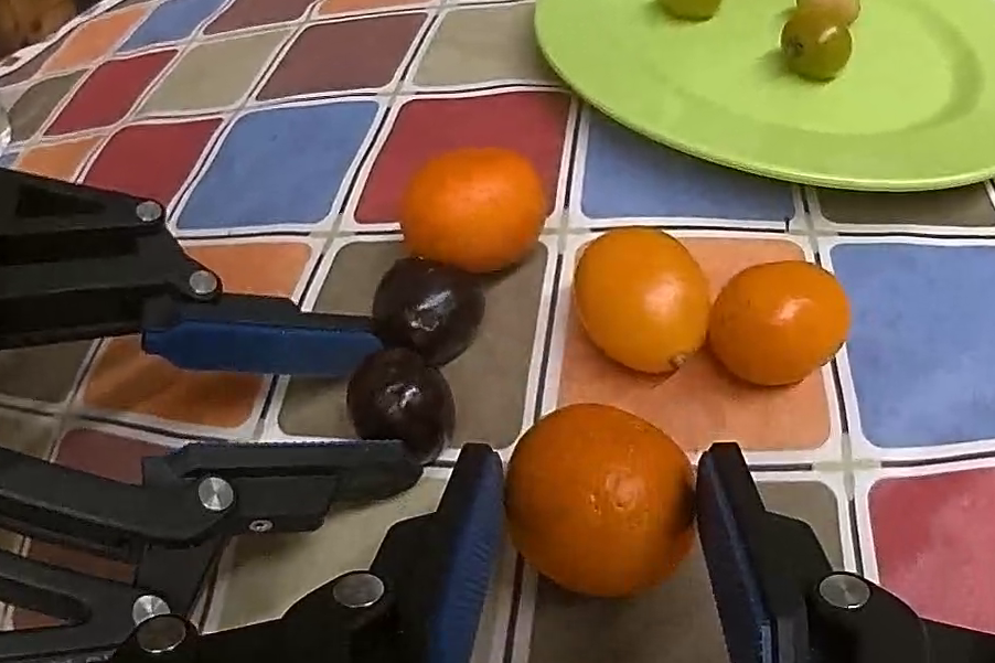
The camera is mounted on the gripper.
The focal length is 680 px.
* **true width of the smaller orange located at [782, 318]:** 3 cm
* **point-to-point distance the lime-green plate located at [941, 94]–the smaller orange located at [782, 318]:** 15 cm
